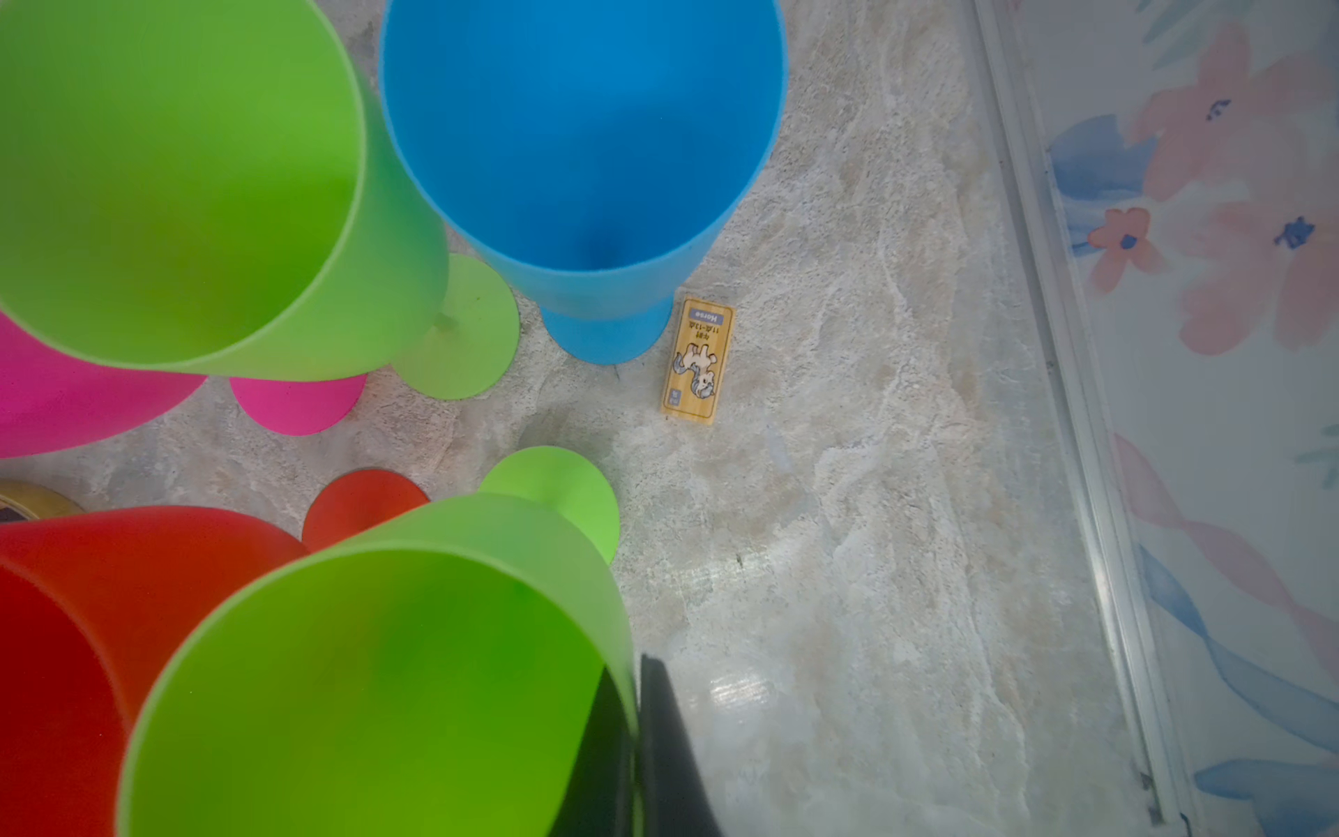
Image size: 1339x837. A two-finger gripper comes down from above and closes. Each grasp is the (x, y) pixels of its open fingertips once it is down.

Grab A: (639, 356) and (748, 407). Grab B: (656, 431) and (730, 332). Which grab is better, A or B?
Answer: A

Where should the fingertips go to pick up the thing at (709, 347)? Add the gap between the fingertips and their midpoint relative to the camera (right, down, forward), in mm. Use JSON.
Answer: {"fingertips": [[653, 352], [741, 375]], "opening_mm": 50, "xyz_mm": [35, -28, 258]}

